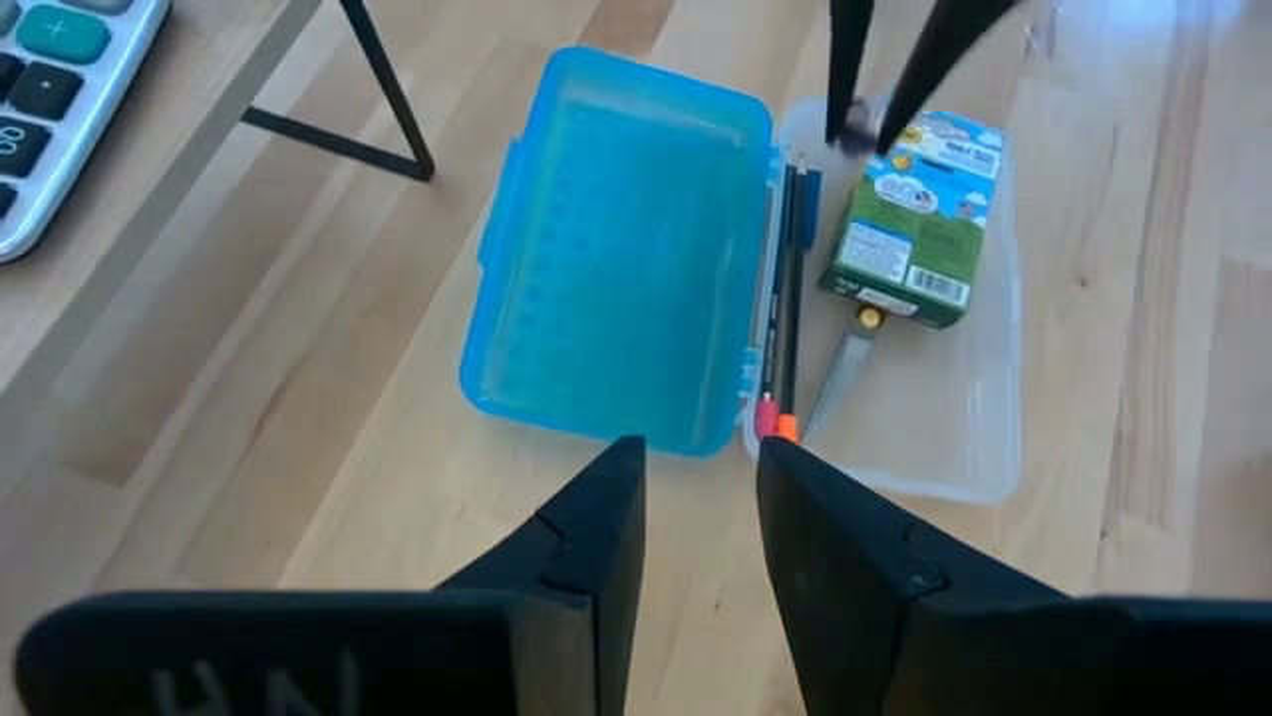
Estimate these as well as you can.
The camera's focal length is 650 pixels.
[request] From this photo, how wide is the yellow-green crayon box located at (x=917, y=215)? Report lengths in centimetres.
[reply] I'd put it at 7.1 cm.
